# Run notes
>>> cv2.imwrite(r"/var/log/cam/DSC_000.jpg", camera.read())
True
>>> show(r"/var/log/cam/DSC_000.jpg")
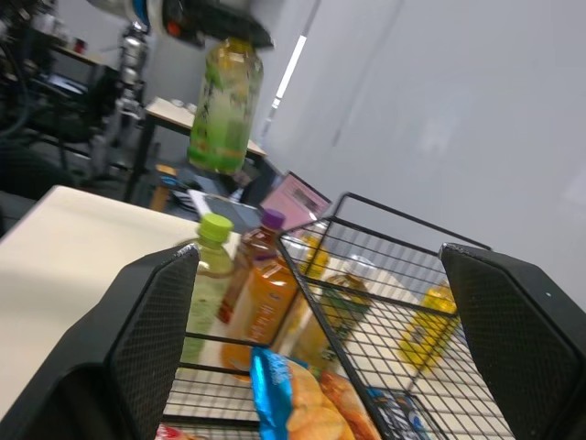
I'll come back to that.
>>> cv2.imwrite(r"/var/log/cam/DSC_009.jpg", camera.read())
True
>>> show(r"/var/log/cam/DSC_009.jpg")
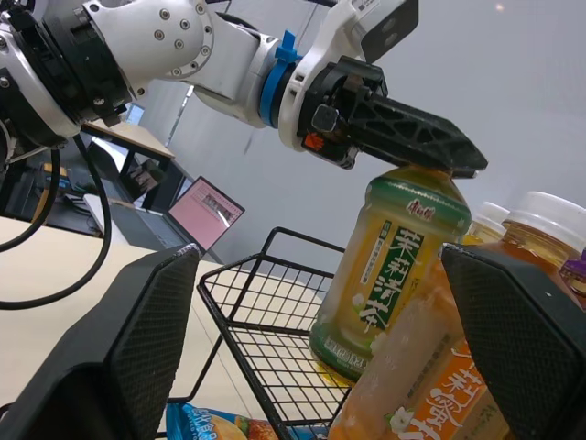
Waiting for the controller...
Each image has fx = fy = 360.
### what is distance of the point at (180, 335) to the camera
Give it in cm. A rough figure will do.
approx. 9 cm

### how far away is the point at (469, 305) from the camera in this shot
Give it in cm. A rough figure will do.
approx. 9 cm

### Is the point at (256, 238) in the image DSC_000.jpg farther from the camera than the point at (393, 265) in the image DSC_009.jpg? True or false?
true

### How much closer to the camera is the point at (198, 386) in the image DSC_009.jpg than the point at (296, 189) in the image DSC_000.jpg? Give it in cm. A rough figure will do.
113 cm

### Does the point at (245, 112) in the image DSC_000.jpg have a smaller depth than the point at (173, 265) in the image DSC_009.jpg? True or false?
false

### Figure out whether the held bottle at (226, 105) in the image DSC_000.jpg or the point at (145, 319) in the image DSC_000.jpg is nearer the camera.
the point at (145, 319) in the image DSC_000.jpg

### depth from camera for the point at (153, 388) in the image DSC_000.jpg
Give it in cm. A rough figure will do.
approx. 7 cm

